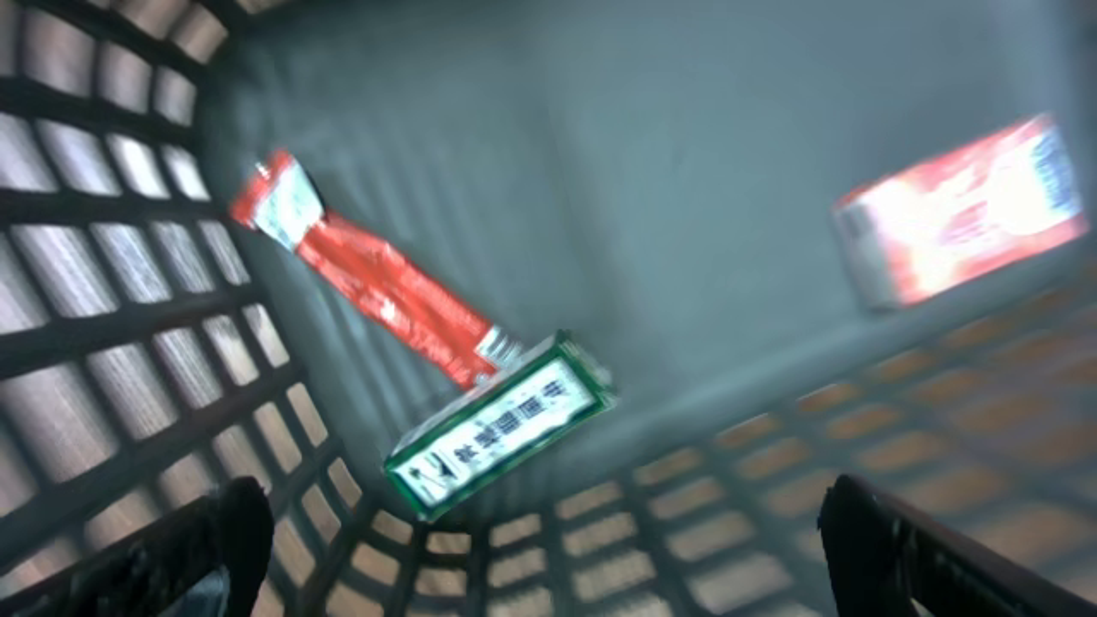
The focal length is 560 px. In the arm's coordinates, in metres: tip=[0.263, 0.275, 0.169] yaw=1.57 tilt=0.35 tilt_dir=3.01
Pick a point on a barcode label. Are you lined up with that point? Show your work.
Barcode label: pixel (551, 396)
Spot straight below the gripper: (534, 362)
Error right in the image ≈ 0.007 m
Error up in the image ≈ -0.014 m
Image right, in the arm's axes = (cos(yaw), sin(yaw)) = (cos(1.57), sin(1.57)) = (0.001, 1.000)
Image up, in the arm's axes = (-sin(yaw), cos(yaw)) = (-1.000, 0.001)
Move = error right × image right + error up × image up = 0.007 × (0.001, 1.000) + (-0.014) × (-1.000, 0.001) = (0.014, 0.007) m
Target = tip + move = (0.263, 0.275) + (0.014, 0.007) = (0.277, 0.282) m
Distance to move = √(0.014² + 0.007²) = 0.016 m
Lined up (within 0.02 m)? 0.016 < 0.02, so yes
